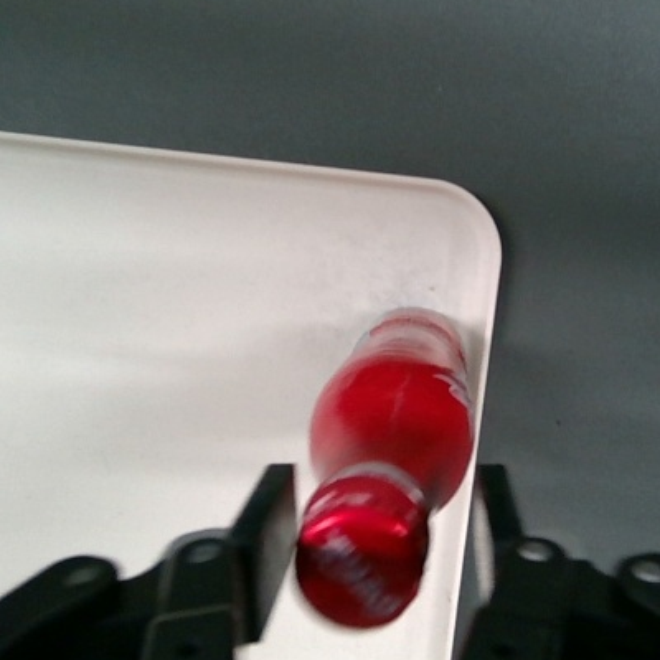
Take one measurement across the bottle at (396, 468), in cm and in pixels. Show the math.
Actual span ~ 4.3 cm
Endpoints: (312, 459), (462, 476)
Span in pixels = sqrt((462 - 312)**2 + (476 - 459)**2) = 151 px
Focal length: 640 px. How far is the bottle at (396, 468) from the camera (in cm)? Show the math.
Depth = focal length * actual span / span in pixels = 640 * 4.3 / 151 = 18.2 cm
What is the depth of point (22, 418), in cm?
31.2
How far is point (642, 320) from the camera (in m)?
0.304
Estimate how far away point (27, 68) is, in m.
0.300
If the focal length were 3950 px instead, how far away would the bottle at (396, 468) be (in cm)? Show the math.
Depth = focal length * actual span / span in pixels = 3950 * 4.3 / 151 = 112.5 cm
